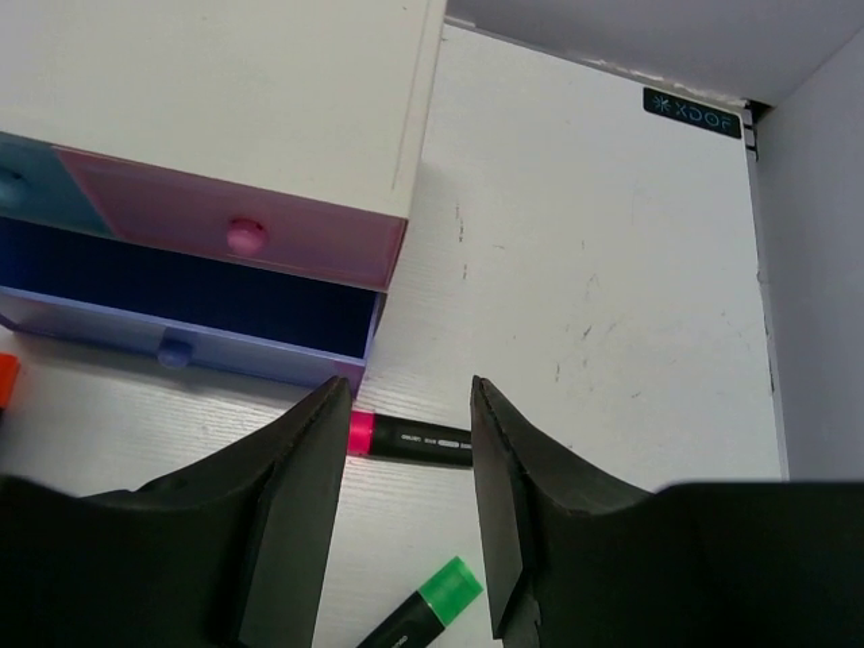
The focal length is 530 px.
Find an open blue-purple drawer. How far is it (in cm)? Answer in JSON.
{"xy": [189, 354], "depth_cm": 31.4}
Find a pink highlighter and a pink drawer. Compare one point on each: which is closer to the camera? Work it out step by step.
Pink highlighter: pixel (412, 440), depth: about 34.5 cm
Pink drawer: pixel (230, 230), depth: about 25.4 cm
Comparison: 25.4 < 34.5
Closer: pink drawer
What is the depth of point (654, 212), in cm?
47.4
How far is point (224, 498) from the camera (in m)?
0.07
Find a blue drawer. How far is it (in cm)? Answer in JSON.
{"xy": [27, 182], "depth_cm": 24.8}
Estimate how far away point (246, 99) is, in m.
0.24
